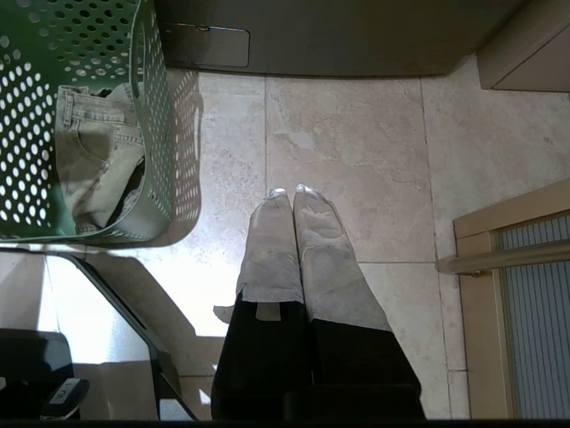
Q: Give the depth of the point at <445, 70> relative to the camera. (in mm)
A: 819 mm.
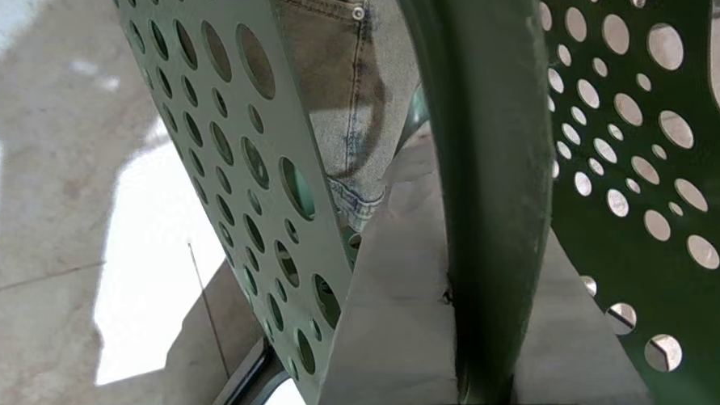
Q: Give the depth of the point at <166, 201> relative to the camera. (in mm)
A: 611 mm.
